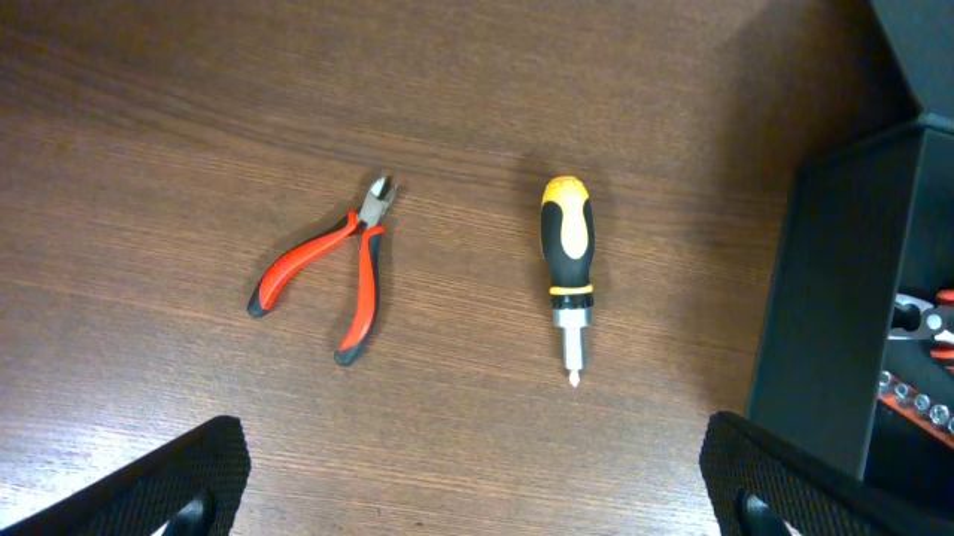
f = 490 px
how much left or right till im lined up with the screwdriver
5.0 cm right.
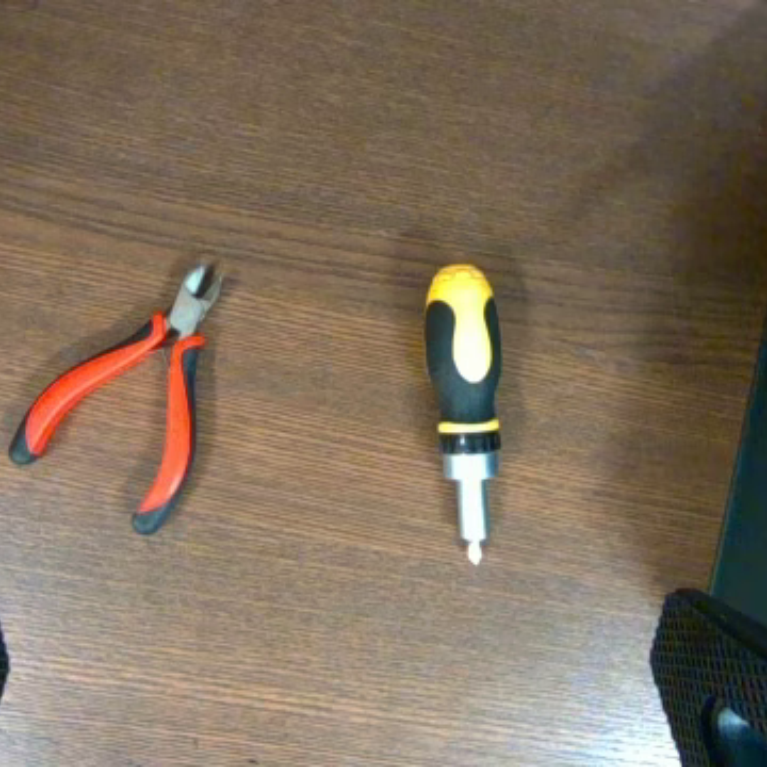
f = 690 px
how much left or right till im lined up with the screwdriver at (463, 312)
5.0 cm right.
